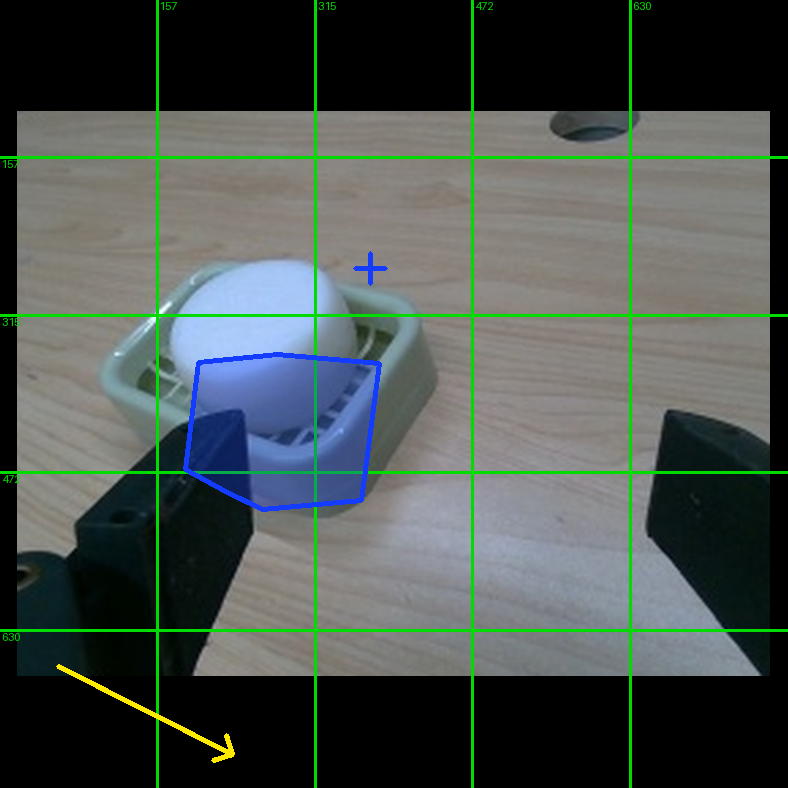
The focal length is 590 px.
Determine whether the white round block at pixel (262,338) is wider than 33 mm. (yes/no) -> Yes.
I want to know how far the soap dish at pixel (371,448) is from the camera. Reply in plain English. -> Estimated at 210 mm.
